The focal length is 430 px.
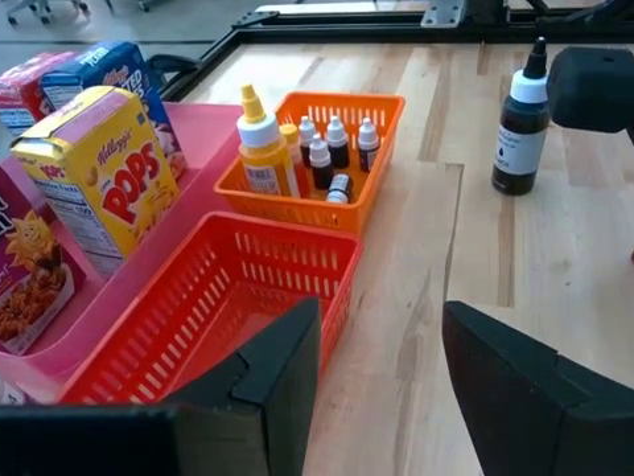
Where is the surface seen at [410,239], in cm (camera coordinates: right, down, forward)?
(7.3, 0.2, 32.9)

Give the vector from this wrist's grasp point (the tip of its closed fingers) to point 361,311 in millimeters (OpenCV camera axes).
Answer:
(14, 30, 181)

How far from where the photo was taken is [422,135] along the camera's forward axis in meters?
0.428

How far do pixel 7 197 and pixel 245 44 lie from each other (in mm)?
489

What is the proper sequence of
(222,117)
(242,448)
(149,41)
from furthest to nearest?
1. (149,41)
2. (222,117)
3. (242,448)

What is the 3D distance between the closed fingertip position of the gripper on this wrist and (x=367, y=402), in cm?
15.5

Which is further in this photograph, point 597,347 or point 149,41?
point 149,41

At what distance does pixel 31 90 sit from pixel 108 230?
13.7cm

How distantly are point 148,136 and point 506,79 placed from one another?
1.311ft

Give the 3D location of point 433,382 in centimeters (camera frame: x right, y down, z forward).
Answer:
(6.9, 8.5, 24.5)

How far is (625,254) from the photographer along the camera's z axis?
287 mm

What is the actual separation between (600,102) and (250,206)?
220 mm

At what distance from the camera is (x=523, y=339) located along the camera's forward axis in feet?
0.258

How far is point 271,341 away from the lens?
0.263 feet

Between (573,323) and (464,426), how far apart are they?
100mm

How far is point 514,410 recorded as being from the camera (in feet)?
0.226

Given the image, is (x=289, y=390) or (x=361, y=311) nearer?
(x=289, y=390)

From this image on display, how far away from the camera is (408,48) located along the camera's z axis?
0.587m

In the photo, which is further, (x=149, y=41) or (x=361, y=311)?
(x=149, y=41)

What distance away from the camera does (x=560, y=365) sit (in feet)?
0.222

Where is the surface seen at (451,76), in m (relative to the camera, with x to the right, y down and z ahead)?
(0.163, -0.196, 0.510)

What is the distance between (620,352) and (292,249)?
208 mm

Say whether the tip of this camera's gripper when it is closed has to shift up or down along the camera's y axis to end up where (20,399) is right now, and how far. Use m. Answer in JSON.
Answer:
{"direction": "down", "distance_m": 0.051}

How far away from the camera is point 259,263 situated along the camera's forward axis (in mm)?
301

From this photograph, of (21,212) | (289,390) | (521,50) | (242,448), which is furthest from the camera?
(521,50)

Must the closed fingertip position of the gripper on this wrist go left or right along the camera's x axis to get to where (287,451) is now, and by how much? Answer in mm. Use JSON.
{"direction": "left", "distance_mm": 22}

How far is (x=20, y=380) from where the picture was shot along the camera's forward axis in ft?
0.735
